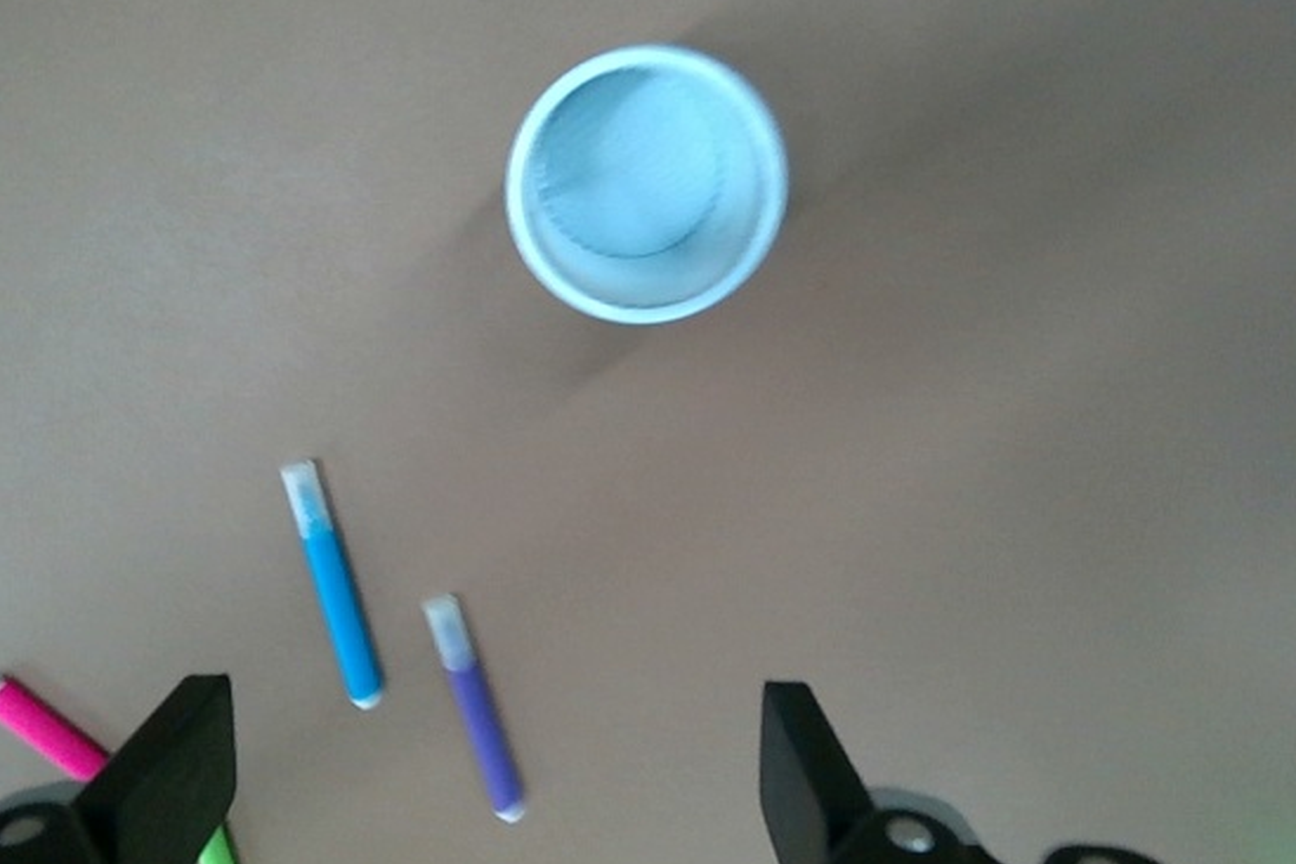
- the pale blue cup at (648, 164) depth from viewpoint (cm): 39
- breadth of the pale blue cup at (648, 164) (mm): 92
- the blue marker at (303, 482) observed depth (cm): 44
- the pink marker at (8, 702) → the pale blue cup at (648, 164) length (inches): 17
